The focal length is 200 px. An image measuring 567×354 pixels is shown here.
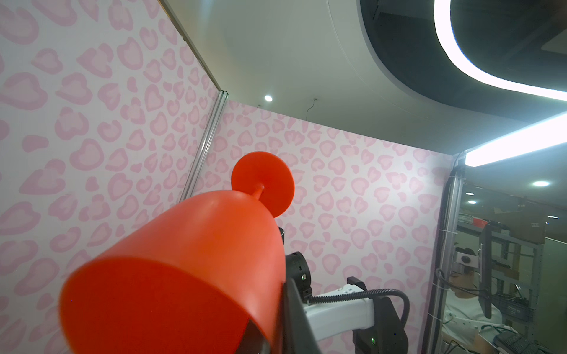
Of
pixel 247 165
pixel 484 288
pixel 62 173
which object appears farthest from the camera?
pixel 484 288

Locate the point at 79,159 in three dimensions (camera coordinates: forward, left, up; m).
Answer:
(0.461, 0.456, 0.039)

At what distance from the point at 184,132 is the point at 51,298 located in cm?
55.9

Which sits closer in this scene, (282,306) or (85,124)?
(282,306)

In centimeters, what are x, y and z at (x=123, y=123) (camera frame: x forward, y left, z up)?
(54.2, 41.7, 13.7)

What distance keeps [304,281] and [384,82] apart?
7.570ft

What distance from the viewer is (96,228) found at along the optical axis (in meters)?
0.536

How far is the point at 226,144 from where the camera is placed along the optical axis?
0.910 meters

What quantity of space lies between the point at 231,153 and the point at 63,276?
619mm

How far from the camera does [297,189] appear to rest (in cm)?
85.2

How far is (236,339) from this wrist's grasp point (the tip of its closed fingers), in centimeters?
3.9

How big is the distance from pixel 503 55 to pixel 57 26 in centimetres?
272.5

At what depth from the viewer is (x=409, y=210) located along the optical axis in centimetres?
78.0

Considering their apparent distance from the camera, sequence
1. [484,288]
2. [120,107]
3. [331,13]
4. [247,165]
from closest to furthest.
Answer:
1. [247,165]
2. [120,107]
3. [484,288]
4. [331,13]

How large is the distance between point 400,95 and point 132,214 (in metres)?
2.555

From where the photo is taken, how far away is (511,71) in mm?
1638

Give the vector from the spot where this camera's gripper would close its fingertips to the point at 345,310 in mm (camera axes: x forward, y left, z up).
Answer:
(248, -121, -164)

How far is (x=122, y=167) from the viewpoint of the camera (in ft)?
1.872

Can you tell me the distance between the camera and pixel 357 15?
154.0 centimetres

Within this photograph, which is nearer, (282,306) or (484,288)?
(282,306)

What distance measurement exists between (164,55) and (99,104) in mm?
241

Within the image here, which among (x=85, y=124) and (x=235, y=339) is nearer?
(x=235, y=339)

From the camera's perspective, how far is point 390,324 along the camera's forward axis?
343 millimetres

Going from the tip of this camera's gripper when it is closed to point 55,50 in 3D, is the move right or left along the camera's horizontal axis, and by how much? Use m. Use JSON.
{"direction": "left", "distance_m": 0.421}

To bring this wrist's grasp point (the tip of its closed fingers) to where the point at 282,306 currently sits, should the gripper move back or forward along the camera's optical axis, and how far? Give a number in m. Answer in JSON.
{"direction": "back", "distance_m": 0.017}

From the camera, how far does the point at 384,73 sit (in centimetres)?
195.8

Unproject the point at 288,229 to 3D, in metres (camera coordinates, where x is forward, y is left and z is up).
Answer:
(0.824, -0.052, -0.202)
